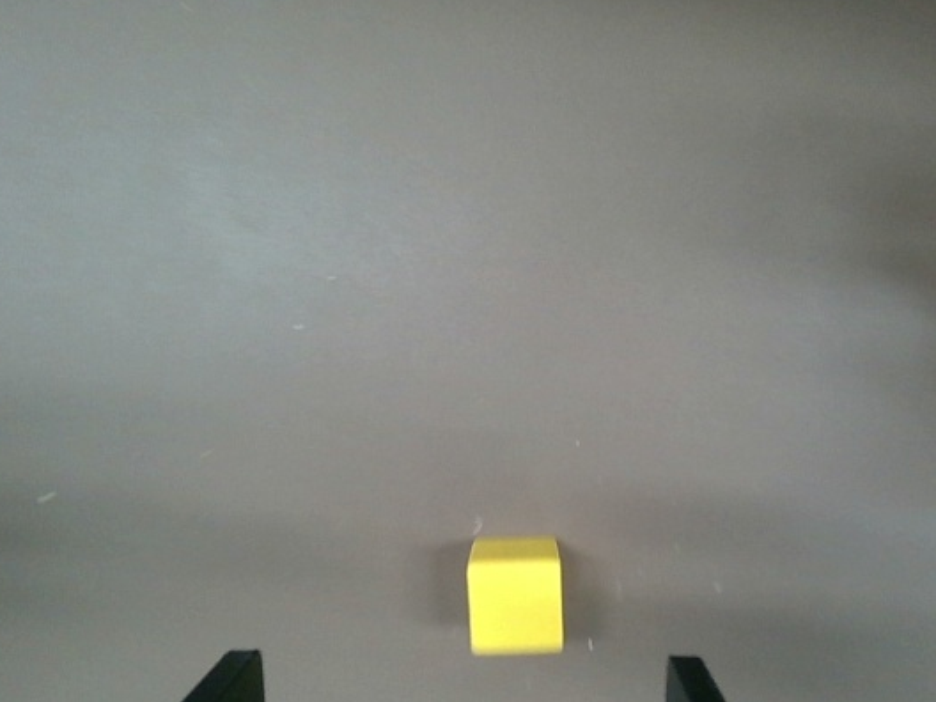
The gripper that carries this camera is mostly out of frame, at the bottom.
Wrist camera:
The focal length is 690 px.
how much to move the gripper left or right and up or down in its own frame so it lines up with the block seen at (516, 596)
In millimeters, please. right: 13 mm, down: 57 mm
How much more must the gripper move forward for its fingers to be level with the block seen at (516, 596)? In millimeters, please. ~200 mm
